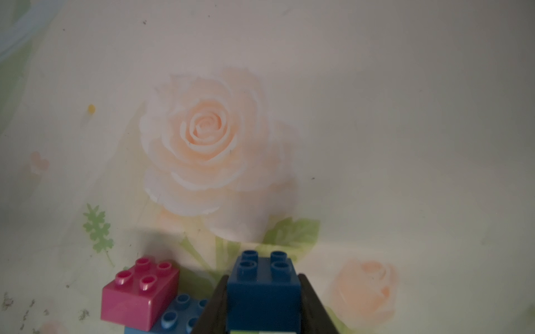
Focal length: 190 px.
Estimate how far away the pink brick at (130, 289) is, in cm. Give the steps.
Physical size ≈ 4.2 cm
Edges: (108, 284), (171, 300)
Apparent size = √((171 - 108)² + (300 - 284)²) = 65 px
Distance = focal length × physical size / apparent size = 190 × 4.2 / 65 = 12.3 cm
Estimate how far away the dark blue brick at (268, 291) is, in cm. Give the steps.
Physical size ≈ 3.2 cm
Edges: (226, 291), (300, 292)
Apparent size = √((300 - 226)² + (292 - 291)²) = 74 px
Distance = focal length × physical size / apparent size = 190 × 3.2 / 74 = 8.2 cm
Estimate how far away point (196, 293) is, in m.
0.148
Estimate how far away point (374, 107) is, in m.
0.128
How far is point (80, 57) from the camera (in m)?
0.146
